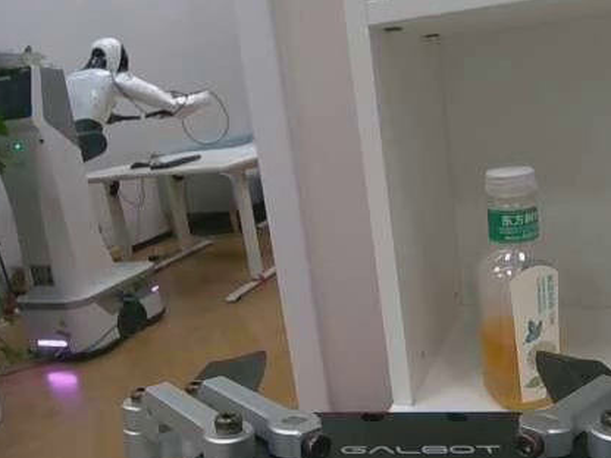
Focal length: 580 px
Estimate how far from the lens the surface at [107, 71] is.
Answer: approx. 115.5 inches
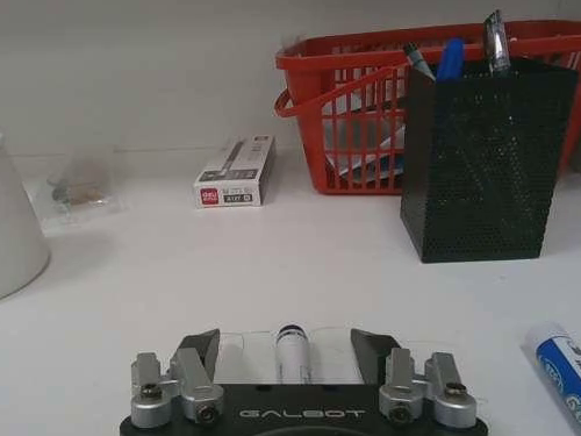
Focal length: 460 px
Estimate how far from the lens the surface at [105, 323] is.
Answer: approx. 9.9 inches
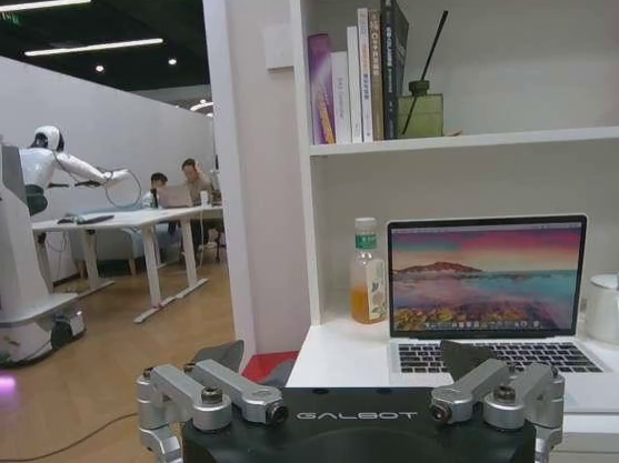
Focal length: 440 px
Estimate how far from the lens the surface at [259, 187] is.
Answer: approx. 42.6 inches
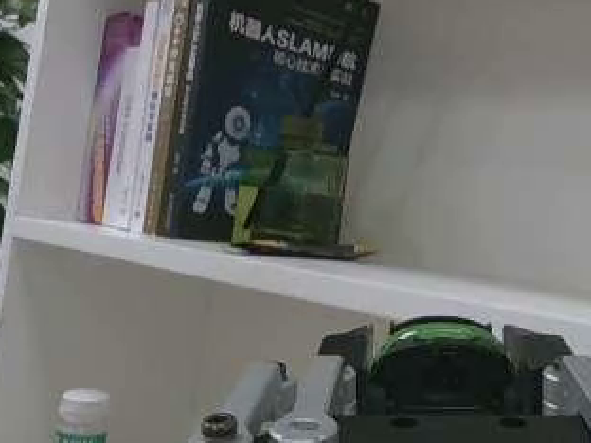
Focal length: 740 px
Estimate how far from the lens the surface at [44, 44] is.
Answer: approx. 28.2 inches
